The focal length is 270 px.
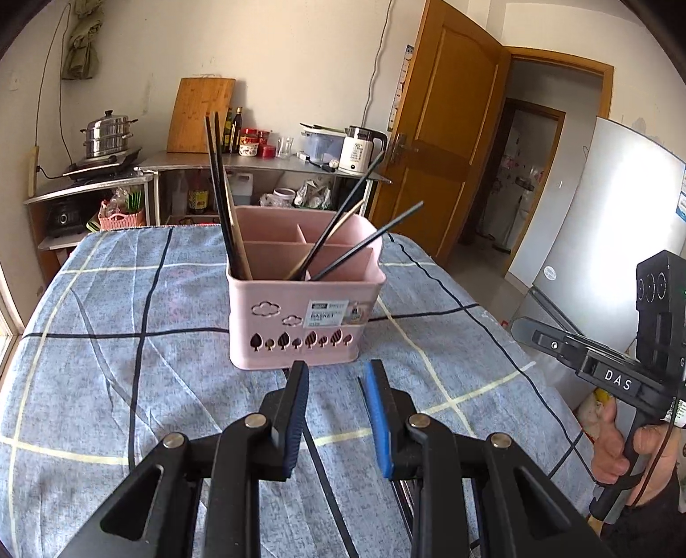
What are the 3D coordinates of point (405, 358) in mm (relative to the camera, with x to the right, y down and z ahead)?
(76, 96, 319)

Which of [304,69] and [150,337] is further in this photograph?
[304,69]

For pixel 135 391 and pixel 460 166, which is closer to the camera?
pixel 135 391

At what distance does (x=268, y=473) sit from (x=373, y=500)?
0.17m

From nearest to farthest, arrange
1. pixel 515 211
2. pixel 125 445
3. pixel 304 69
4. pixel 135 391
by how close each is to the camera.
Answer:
1. pixel 125 445
2. pixel 135 391
3. pixel 304 69
4. pixel 515 211

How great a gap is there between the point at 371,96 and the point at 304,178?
0.70 meters

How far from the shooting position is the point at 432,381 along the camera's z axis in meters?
0.30

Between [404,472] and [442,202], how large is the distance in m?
1.83

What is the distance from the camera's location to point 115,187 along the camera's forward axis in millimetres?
850

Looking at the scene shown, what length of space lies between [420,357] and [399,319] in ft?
0.26

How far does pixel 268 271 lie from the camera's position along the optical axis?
25.9 cm

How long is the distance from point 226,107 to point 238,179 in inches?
16.58

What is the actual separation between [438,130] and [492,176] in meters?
2.03

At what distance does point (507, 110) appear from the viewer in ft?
7.66

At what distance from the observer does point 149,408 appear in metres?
0.18

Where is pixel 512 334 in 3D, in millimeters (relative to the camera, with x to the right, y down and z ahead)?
(131, 40, 181)

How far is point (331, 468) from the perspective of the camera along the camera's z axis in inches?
7.50

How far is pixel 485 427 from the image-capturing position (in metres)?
0.25

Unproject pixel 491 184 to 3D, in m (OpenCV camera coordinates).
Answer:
(1.848, -1.209, 2.933)

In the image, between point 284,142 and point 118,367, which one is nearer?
point 118,367

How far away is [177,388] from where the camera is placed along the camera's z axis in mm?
212

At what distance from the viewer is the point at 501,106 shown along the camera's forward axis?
4.514 ft

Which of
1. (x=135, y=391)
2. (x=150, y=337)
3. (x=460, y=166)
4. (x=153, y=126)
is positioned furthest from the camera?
(x=460, y=166)
